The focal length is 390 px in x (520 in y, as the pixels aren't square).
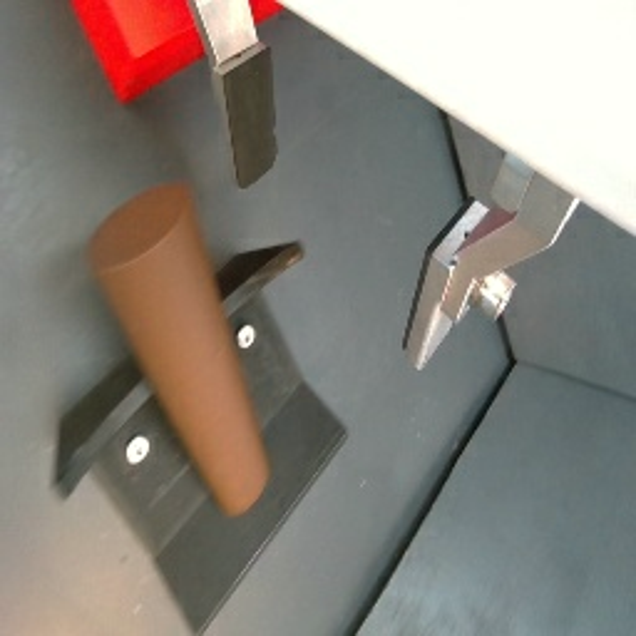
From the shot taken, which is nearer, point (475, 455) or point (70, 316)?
point (70, 316)

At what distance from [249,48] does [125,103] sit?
0.116m

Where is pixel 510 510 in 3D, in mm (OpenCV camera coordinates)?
(174, 126, 334)

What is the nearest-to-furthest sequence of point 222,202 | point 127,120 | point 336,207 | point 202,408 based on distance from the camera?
point 202,408 → point 127,120 → point 222,202 → point 336,207

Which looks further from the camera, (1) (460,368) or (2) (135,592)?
(1) (460,368)

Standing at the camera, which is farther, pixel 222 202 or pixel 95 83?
pixel 222 202

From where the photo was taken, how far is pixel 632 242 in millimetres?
333

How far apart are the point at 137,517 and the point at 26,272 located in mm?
110

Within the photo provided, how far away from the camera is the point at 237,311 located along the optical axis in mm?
236

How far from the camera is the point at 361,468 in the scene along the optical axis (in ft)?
0.990

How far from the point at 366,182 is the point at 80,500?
240 millimetres

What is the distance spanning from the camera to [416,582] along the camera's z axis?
0.307 m

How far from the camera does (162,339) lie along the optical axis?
0.419 ft

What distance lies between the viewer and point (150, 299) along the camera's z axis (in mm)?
118

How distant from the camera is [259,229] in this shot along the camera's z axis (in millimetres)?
250

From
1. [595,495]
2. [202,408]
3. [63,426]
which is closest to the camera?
[202,408]

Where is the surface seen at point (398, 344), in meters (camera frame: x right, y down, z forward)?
(0.072, 0.016, 0.318)

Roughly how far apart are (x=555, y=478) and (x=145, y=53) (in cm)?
39.5

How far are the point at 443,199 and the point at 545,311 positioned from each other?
0.442 feet

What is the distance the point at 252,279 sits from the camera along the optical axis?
18.1 cm

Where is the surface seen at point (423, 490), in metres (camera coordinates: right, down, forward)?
(0.100, 0.115, 0.341)

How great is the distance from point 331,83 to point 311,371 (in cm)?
15.4

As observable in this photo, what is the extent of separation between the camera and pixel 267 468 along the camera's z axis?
228mm
